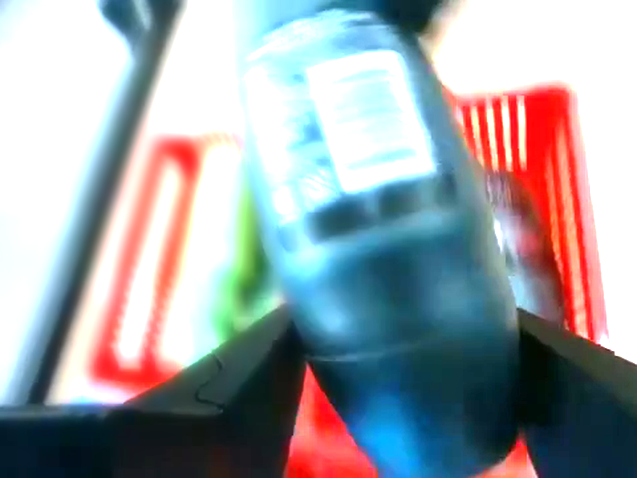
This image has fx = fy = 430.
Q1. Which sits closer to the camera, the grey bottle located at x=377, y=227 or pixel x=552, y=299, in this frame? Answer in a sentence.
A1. The grey bottle located at x=377, y=227 is in front.

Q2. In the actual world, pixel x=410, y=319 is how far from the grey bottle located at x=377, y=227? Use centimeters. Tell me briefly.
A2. ~1.7 cm

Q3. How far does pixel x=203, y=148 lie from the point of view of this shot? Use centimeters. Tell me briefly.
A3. About 25.7 cm.

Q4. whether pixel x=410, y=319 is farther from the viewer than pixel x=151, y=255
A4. nope

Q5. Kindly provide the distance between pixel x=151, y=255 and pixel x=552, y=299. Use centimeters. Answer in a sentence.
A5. My estimate is 21.7 cm.

